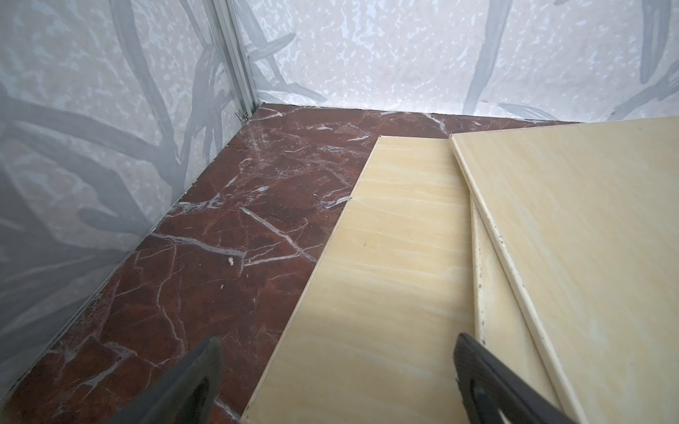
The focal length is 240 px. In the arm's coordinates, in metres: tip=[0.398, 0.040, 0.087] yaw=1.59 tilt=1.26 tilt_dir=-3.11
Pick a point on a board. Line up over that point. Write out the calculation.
Board: pixel (361, 364)
Where the gripper would land: (342, 383)
Offset right in the image ≈ 0.012 m
Offset up in the image ≈ 0.010 m
Image right, in the arm's axes = (cos(yaw), sin(yaw)) = (cos(1.59), sin(1.59)) = (-0.019, 1.000)
Image up, in the arm's axes = (-sin(yaw), cos(yaw)) = (-1.000, -0.019)
Move = offset right × image right + offset up × image up = 0.012 × (-0.019, 1.000) + 0.010 × (-1.000, -0.019) = (-0.010, 0.012) m
Goal = tip + move = (0.398, 0.040) + (-0.010, 0.012) = (0.388, 0.052) m
Distance to move = √((-0.010)² + 0.012²) = 0.016 m
Lined up before moving (within 0.02 m)? 0.016 < 0.02, so yes
